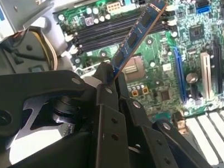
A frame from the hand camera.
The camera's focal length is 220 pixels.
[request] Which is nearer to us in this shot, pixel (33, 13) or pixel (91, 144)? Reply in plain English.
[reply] Pixel (91, 144) is closer to the camera.
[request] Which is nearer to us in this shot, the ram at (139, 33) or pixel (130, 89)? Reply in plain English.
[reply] The ram at (139, 33) is closer to the camera.
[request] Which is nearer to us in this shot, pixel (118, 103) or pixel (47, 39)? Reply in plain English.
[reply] Pixel (118, 103) is closer to the camera.
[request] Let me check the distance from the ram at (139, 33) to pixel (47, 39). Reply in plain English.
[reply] My estimate is 9.5 in.
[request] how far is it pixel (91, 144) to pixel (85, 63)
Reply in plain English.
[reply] It's about 11.1 in.
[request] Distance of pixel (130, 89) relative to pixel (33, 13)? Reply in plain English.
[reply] Close to 8.0 in.
